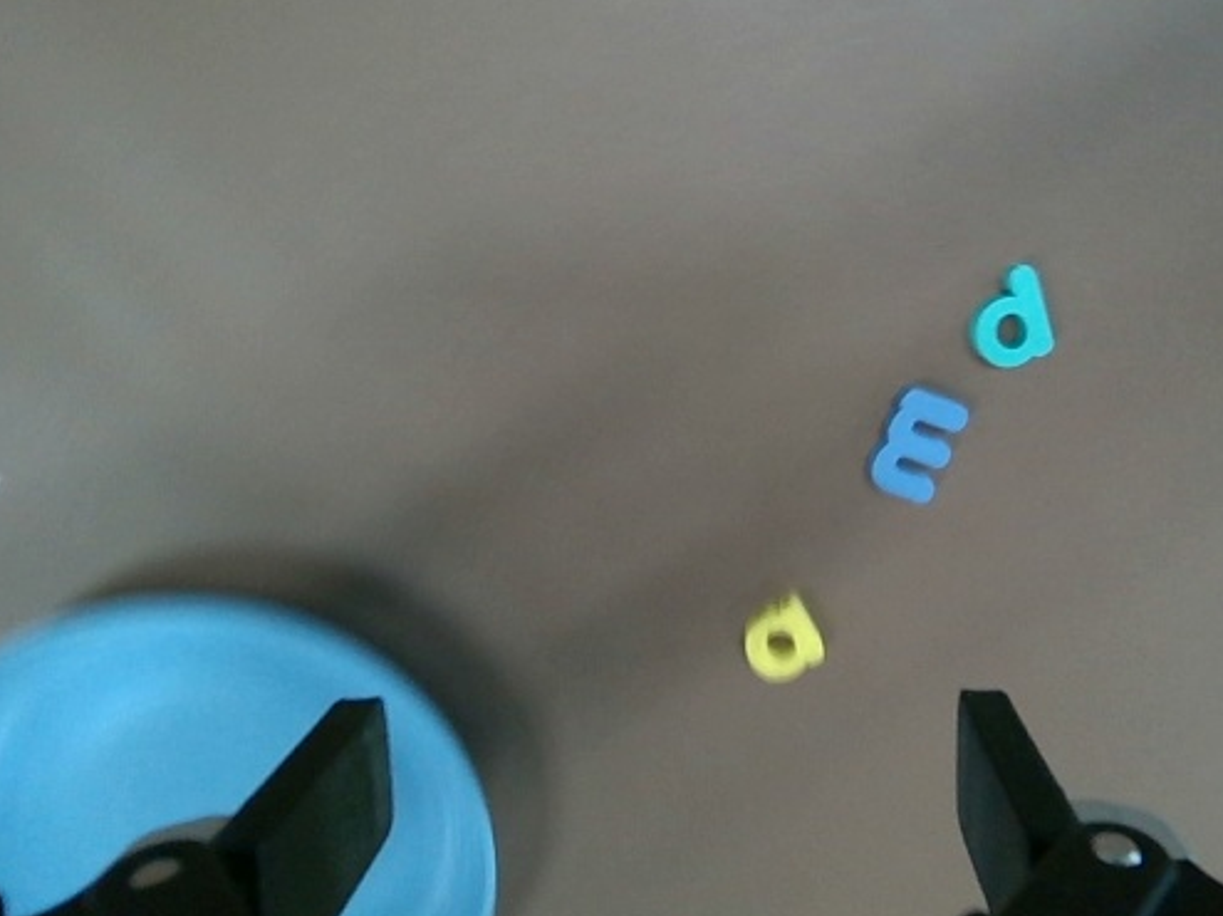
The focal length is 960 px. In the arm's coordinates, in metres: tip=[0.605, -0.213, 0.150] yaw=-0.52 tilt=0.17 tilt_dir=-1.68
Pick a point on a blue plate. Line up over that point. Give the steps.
Blue plate: pixel (127, 721)
Going straight down, the gripper lands at: (672, 419)
Gap right in the image ≈ -0.189 m
Gap up in the image ≈ -0.096 m
Image right, in the arm's axes = (cos(yaw), sin(yaw)) = (cos(-0.52), sin(-0.52)) = (0.868, -0.497)
Image up, in the arm's axes = (-sin(yaw), cos(yaw)) = (0.497, 0.868)
Move = gap right × image right + gap up × image up = -0.189 × (0.868, -0.497) + (-0.096) × (0.497, 0.868) = (-0.212, 0.011) m
Goal = tip + move = (0.605, -0.213) + (-0.212, 0.011) = (0.393, -0.202) m
Distance to move = √((-0.212)² + 0.011²) = 0.212 m
Lined up before the move (within 0.02 m)? 0.212 ≥ 0.02, so no
